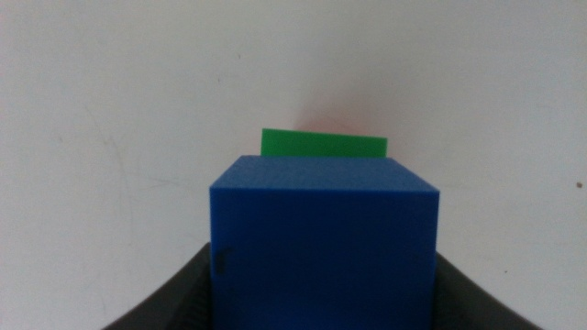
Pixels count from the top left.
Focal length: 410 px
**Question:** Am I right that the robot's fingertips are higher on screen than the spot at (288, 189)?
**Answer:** no

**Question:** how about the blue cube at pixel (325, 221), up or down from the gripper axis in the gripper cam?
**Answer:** up

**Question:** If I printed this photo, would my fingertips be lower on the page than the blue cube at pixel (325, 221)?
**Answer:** yes

